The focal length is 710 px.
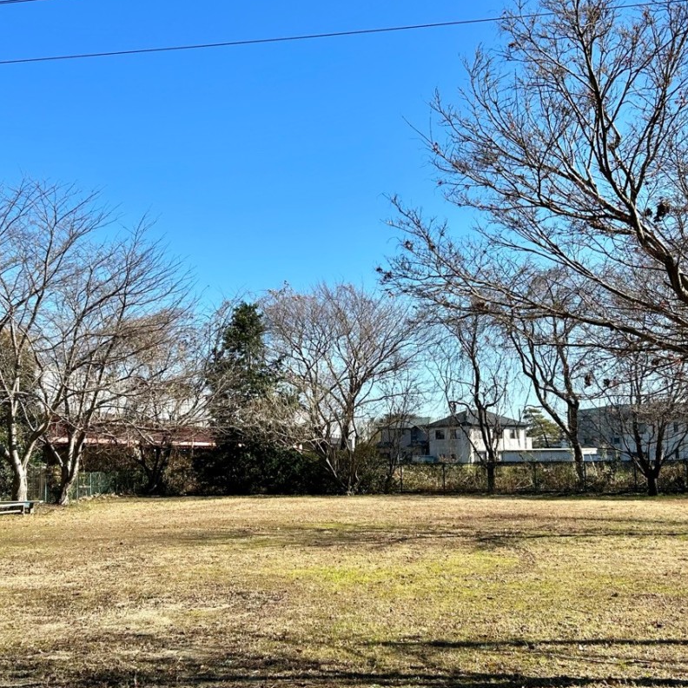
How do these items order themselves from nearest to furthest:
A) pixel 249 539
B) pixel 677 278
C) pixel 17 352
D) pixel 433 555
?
pixel 677 278, pixel 433 555, pixel 249 539, pixel 17 352

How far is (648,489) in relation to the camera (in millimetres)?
25024

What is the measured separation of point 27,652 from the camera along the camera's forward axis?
4988 mm

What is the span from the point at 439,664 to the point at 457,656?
24cm

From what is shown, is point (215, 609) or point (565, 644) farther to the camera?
point (215, 609)

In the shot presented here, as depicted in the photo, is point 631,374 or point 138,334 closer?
point 631,374

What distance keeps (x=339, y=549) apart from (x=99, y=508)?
40.1 ft

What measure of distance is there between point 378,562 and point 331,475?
1898 cm

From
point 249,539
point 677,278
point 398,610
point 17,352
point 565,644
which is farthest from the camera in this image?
point 17,352

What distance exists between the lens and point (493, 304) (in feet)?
16.4

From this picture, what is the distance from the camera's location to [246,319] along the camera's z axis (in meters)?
28.4

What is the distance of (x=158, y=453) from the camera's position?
2836 cm

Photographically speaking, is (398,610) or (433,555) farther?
(433,555)

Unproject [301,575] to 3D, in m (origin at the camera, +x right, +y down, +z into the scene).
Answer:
(-0.49, 2.70, 8.19)

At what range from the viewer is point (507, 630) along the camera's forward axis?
5.58m

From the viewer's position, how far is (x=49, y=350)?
60.5ft

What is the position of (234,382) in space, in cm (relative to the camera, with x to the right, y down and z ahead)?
(-419, 149, 2701)

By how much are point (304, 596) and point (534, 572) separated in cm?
304

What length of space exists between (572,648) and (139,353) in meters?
17.1

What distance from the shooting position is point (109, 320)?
63.2 ft

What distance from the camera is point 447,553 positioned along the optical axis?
33.0 feet

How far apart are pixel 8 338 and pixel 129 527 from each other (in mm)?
7303

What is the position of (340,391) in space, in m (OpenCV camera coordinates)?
(-0.16, 1.86, 27.55)
